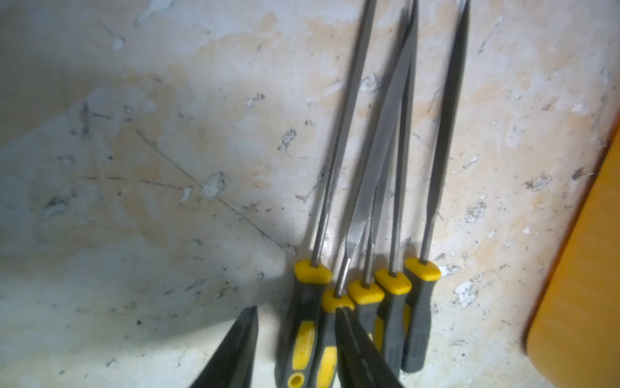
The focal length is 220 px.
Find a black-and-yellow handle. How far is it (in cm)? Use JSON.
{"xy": [300, 325], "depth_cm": 9.4}
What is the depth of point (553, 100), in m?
0.126
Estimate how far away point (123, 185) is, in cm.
7.6
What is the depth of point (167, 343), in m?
0.094
